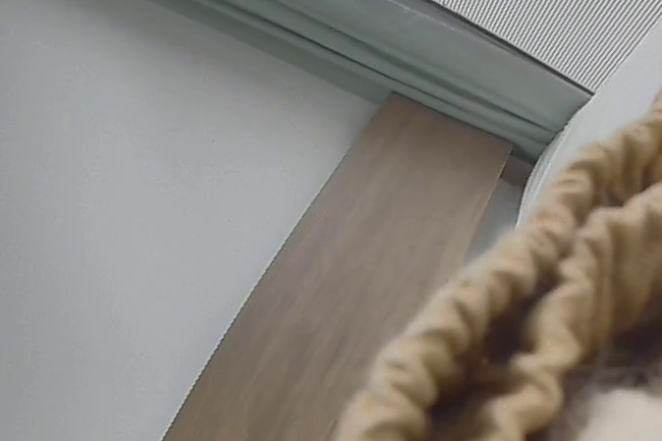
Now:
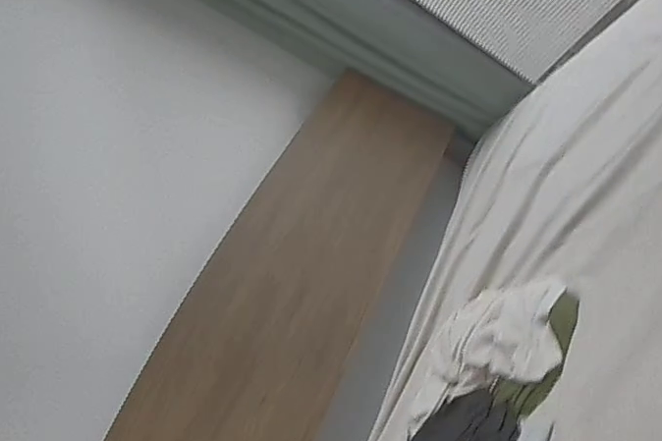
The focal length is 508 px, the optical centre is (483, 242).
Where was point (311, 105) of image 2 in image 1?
[354, 134]
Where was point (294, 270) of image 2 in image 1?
[333, 316]
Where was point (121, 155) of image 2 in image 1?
[158, 201]
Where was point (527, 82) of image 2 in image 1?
[587, 91]
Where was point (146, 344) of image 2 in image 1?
[178, 396]
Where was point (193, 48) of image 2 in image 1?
[233, 88]
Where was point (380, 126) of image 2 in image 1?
[430, 154]
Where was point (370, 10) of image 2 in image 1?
[407, 30]
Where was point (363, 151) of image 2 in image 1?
[411, 183]
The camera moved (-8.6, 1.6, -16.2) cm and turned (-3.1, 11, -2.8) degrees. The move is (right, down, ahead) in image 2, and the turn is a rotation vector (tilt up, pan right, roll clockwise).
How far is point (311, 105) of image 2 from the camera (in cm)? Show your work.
Match in image 1: (354, 134)
Lens distortion: too large to triangulate
Estimated depth ≈ 146.9 cm
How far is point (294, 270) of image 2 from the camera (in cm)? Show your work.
Match in image 1: (333, 316)
Lens distortion: too large to triangulate
Estimated depth ≈ 117.1 cm
